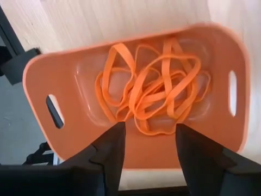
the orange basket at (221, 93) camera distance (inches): 5.6
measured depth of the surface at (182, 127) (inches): 3.8
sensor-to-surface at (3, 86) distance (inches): 51.3
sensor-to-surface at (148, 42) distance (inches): 5.3
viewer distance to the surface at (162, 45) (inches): 5.6
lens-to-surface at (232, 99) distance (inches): 5.0
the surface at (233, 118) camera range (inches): 4.9
